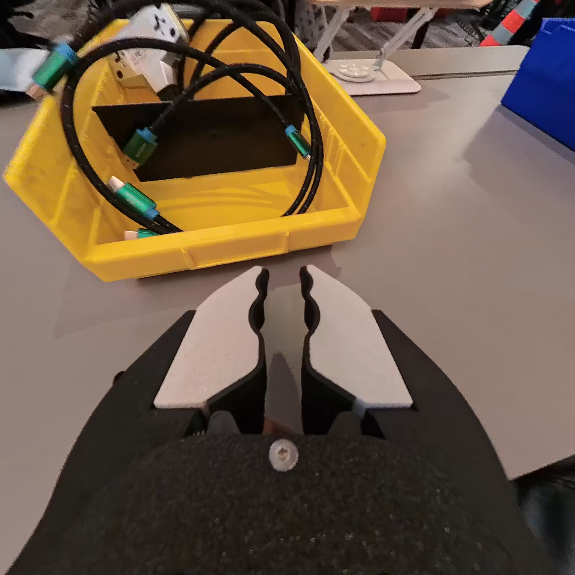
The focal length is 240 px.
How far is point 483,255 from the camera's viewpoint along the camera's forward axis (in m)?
0.243

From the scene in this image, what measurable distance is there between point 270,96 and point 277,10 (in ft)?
6.940

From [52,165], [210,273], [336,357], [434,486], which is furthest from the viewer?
[210,273]

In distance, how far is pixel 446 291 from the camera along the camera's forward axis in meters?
0.219

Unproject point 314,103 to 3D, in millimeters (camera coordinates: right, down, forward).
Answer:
(26, -178, 233)

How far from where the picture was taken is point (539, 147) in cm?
36.3

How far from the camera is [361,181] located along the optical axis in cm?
18.2

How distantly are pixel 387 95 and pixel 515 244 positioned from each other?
1.179 feet

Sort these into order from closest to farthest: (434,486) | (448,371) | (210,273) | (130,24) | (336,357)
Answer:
(434,486)
(336,357)
(448,371)
(210,273)
(130,24)

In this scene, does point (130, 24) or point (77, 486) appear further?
point (130, 24)

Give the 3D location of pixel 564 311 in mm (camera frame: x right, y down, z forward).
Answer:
(244, 21, 213)

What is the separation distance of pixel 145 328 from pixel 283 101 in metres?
0.247

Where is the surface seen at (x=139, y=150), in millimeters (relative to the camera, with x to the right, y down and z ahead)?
(-141, -131, 230)

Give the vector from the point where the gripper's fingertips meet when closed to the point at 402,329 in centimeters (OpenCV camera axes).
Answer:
(9.6, 4.4, 5.5)

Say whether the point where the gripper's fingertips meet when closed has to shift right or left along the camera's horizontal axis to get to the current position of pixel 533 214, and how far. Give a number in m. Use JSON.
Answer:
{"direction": "right", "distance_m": 0.288}

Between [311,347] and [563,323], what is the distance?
0.861 ft

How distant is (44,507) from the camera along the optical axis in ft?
0.435

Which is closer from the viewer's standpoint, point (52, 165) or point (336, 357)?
point (336, 357)

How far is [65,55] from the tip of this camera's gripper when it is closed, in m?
0.204

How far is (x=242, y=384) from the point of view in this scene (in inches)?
2.63

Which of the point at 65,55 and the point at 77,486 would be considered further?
the point at 65,55

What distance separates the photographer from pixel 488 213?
0.278m

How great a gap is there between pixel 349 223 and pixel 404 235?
0.095 m

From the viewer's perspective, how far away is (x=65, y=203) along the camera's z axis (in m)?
0.150

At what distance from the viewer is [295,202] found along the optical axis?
0.739 feet

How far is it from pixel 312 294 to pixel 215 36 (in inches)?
13.79

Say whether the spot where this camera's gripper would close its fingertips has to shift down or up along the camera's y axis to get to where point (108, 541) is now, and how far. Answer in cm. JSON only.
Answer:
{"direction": "down", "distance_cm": 5.1}
